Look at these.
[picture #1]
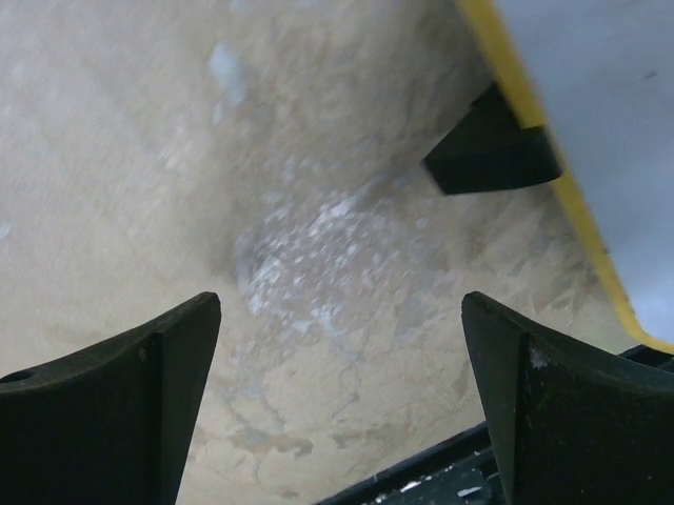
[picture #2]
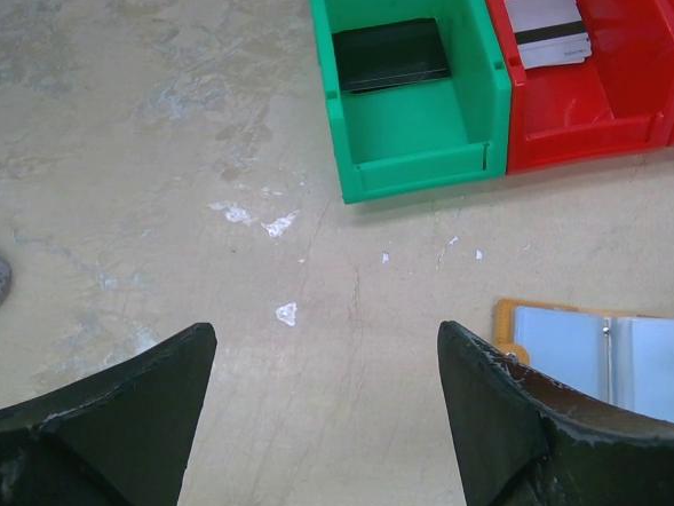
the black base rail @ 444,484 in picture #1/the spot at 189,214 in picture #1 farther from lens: black base rail @ 444,484 in picture #1
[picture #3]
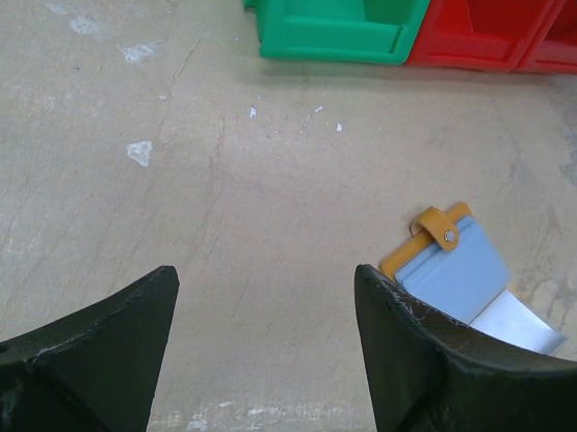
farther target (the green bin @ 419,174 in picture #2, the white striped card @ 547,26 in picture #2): white striped card
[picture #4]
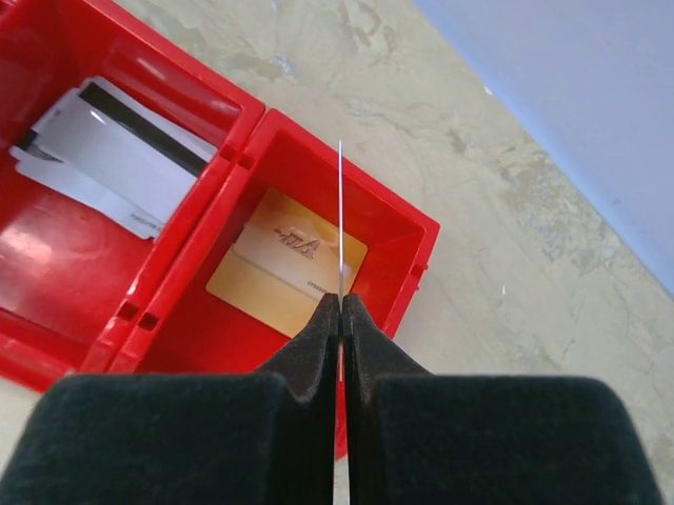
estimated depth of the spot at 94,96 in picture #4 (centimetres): 24.5
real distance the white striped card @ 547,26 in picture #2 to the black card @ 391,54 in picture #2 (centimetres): 13.4
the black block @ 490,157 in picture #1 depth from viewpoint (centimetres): 9.4
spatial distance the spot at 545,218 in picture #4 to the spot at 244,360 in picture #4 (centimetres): 29.9
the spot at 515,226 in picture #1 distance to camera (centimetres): 14.8
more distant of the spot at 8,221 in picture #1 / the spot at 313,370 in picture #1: spot at 313,370 in picture #1
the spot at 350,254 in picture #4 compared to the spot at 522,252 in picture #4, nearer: spot at 350,254 in picture #4
